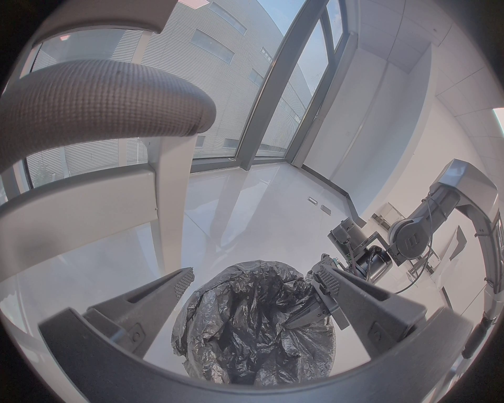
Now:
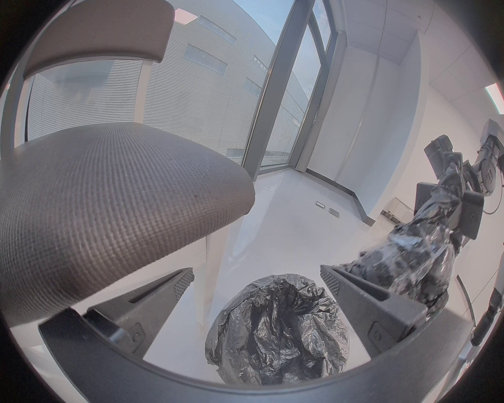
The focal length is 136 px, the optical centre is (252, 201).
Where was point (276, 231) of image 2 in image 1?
[265, 222]
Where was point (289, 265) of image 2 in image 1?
[276, 258]
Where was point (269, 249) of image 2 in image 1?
[257, 240]
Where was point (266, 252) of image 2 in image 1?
[253, 243]
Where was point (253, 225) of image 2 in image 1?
[242, 214]
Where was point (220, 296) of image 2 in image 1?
[200, 284]
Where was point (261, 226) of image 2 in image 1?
[250, 216]
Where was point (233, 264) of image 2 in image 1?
[217, 251]
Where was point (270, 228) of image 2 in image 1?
[260, 219]
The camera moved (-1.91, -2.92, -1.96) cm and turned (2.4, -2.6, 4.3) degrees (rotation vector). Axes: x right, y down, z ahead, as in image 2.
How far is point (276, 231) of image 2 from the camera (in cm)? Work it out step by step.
Same point in image 1: (265, 222)
Lens distortion: small
With the camera's turn undone = (265, 222) rotated by (-2.4, 2.6, -4.3) degrees = (273, 227)
Shift in y = 227 - 231 = -4 px, too small to triangulate
Depth ≈ 77.0 cm
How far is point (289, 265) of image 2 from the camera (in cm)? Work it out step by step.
Same point in image 1: (276, 258)
Lens distortion: too large to triangulate
Depth ≈ 58.7 cm
